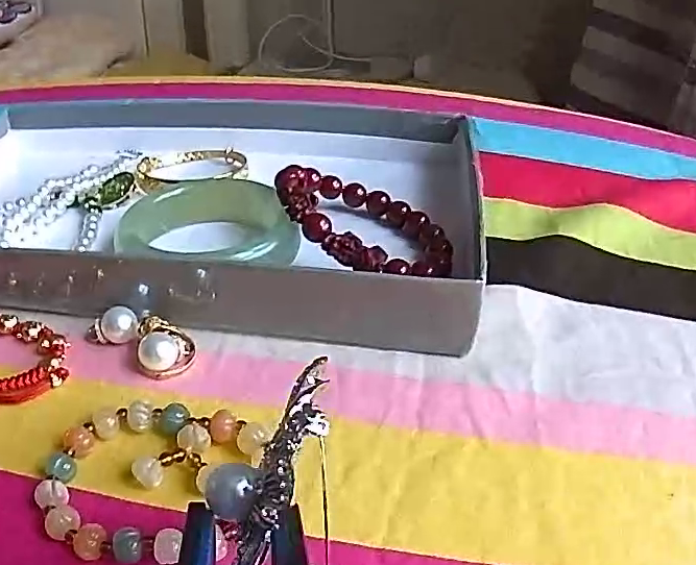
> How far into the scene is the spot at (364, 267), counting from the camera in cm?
24.4 centimeters.
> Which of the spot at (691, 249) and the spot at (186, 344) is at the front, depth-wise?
The spot at (186, 344).
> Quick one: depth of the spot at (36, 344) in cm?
22.4 centimeters.
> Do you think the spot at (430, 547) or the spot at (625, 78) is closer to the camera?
The spot at (430, 547).
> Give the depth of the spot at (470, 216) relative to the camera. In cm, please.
27.7 centimeters.
